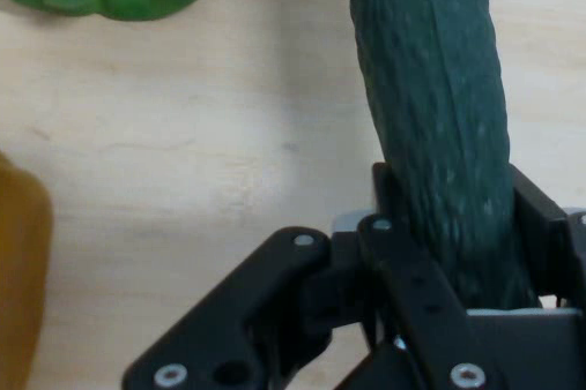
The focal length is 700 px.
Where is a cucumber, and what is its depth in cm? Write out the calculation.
Pixel: (429, 76)
Endpoints: (366, 87), (499, 65)
Apparent span = √((499 − 366)² + (87 − 65)²) = 135 px
Real span ≈ 3.3 cm
Depth = focal length × real span / apparent span = 700 × 3.3 / 135 = 17.1 cm
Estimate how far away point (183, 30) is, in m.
0.248
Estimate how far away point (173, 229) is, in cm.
23.0
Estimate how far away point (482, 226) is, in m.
0.160
